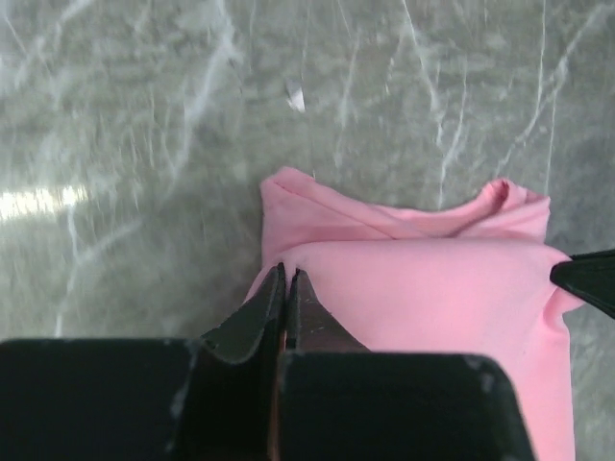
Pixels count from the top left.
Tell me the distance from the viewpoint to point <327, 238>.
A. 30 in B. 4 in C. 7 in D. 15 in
C. 7 in

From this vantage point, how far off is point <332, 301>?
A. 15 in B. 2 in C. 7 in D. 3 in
C. 7 in

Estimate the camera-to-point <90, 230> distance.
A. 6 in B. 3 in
A. 6 in

